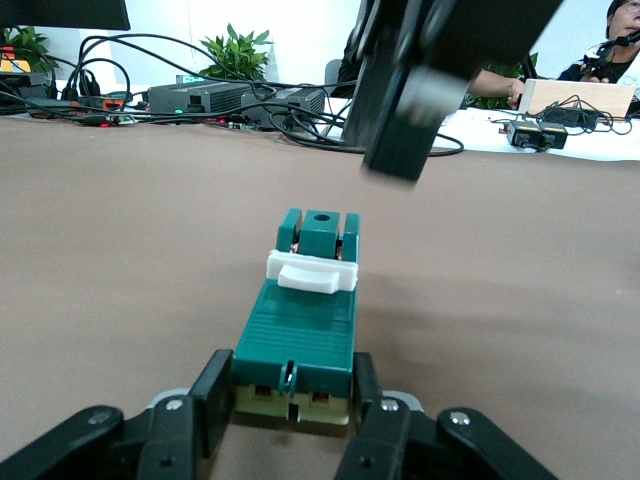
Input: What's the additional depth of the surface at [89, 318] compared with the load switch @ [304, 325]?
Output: ~4.3 centimetres.
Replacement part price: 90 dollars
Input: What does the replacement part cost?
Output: The replacement part costs 90 dollars.
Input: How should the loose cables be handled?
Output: Move them gently and avoid pulling on their connectors.
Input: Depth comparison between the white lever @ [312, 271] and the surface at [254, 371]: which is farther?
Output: The white lever @ [312, 271].
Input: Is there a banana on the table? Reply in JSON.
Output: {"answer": "no"}
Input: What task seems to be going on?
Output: Robotic gripping of an electrical part
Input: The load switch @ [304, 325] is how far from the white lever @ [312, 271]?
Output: ~2.3 centimetres.
